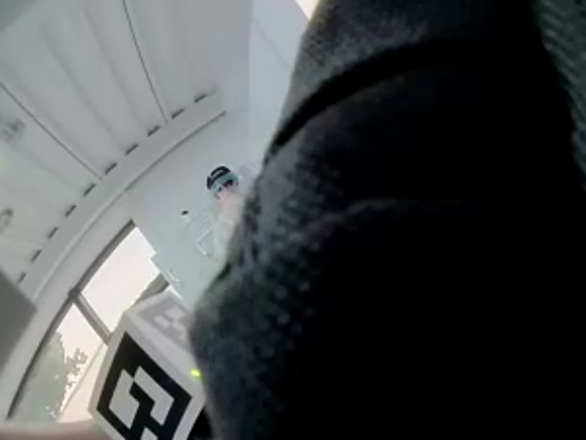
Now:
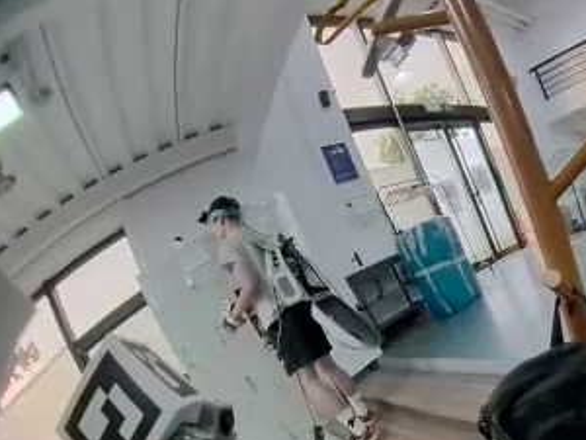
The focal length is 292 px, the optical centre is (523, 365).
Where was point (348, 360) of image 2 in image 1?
hidden
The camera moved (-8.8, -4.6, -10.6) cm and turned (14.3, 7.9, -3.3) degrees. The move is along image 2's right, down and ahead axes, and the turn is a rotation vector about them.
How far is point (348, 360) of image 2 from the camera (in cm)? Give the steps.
Match in image 1: hidden, so can't triangulate
Estimated depth ~ 243.5 cm
